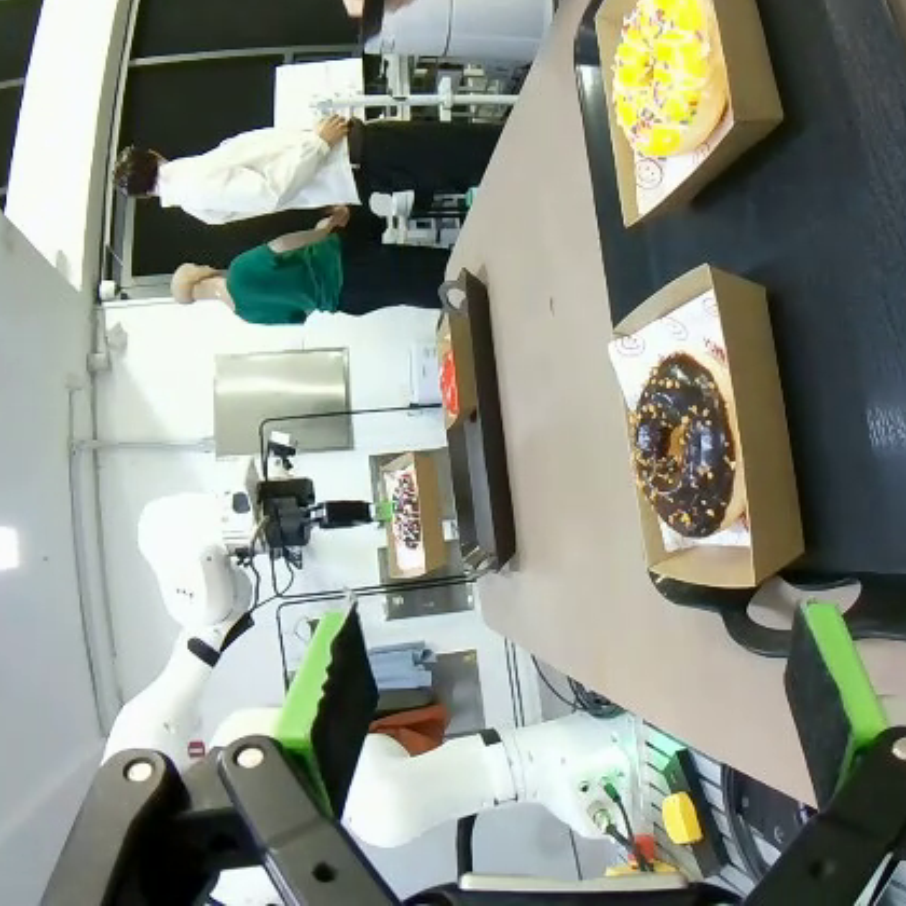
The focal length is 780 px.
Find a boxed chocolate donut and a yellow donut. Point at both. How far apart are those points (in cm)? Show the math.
Boxed chocolate donut: pixel (695, 365), depth ≈ 35.9 cm
Yellow donut: pixel (667, 65), depth ≈ 35.5 cm
Offset across the image ≈ 14.7 cm
Depth offset = 35.9 - 35.5 = 0.4 cm
Straight-line distance = √(offset across the image² + depth offset²) = √(14.7² + 0.4²) = 14.7 cm
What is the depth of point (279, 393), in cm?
412.2
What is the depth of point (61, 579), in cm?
317.2
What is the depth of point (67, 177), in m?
3.566
